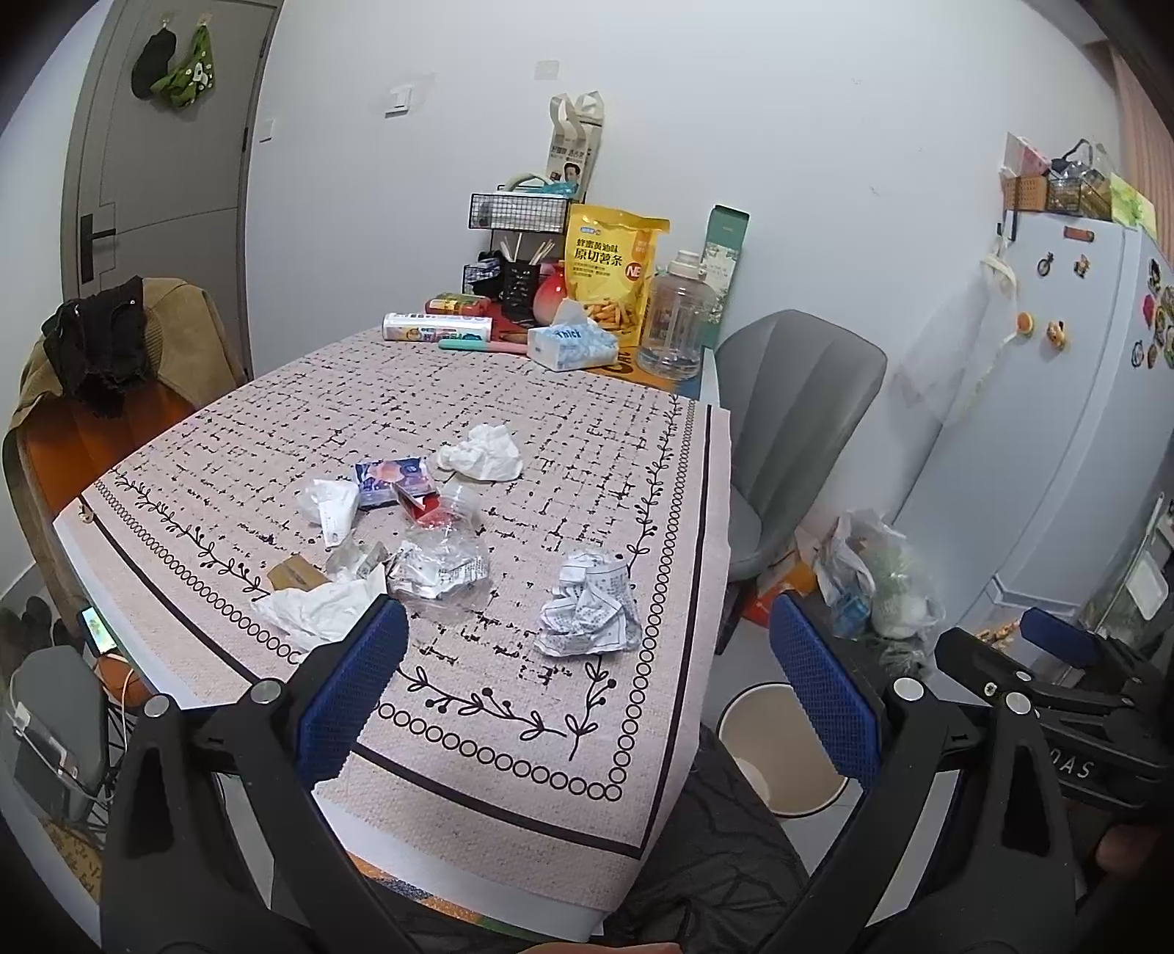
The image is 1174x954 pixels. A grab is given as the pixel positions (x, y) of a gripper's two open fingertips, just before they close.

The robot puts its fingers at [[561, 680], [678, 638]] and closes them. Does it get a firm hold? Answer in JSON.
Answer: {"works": false, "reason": "slips"}

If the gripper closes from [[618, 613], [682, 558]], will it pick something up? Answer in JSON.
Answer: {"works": false, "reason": "finger_hits_object"}

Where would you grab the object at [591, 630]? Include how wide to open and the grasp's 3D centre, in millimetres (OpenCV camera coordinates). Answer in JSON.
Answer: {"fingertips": [[534, 626], [645, 589]], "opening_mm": 86, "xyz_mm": [5, 90, 287]}

